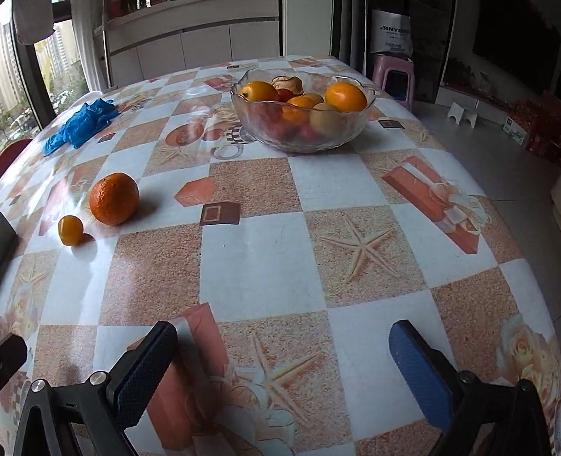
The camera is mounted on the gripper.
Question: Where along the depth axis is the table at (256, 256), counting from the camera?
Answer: 5.4 inches

